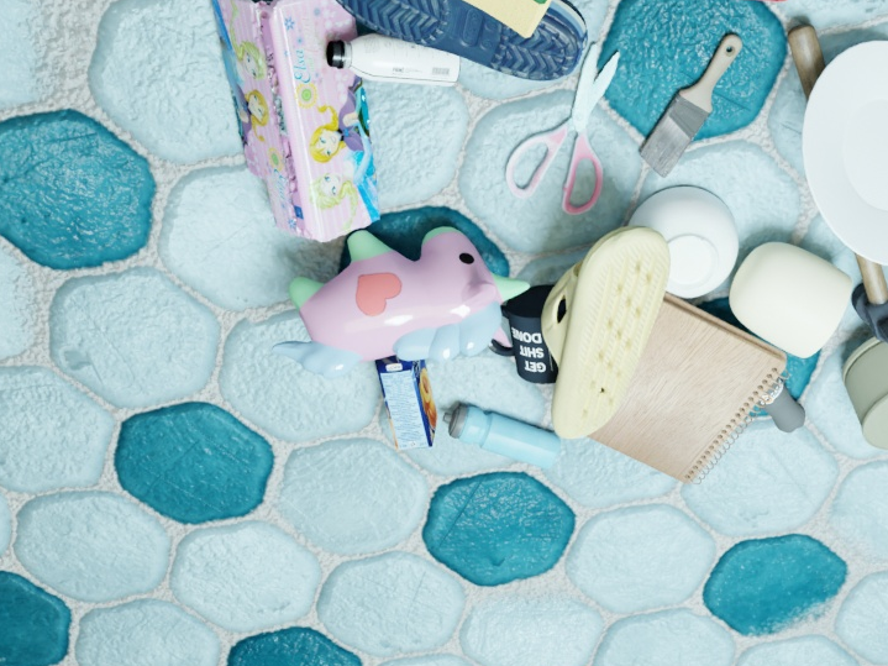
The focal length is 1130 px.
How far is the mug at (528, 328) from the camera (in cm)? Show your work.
Endpoints: (534, 285), (540, 384)
True size ≈ 10.1 cm
Size in the image = √((540 - 534)² + (384 - 285)²) = 99 px
Depth = focal length × true size / size in the image = 1130 × 10.1 / 99 = 115.3 cm
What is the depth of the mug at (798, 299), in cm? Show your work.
Endpoints: (738, 268), (838, 325)
True size ≈ 11.7 cm
Size in the image = √((838 - 738)² + (325 - 268)²) = 115 px
Depth = focal length × true size / size in the image = 1130 × 11.7 / 115 = 115.0 cm
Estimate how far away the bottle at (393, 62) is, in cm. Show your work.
Endpoints: (327, 50), (459, 68)
True size ≈ 11.9 cm
Size in the image = √((459 - 327)² + (68 - 50)²) = 133 px
Depth = focal length × true size / size in the image = 1130 × 11.9 / 133 = 101.1 cm
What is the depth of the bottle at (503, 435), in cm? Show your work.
Endpoints: (446, 416), (559, 454)
True size ≈ 12.9 cm
Size in the image = √((559 - 446)² + (454 - 416)²) = 119 px
Depth = focal length × true size / size in the image = 1130 × 12.9 / 119 = 122.5 cm
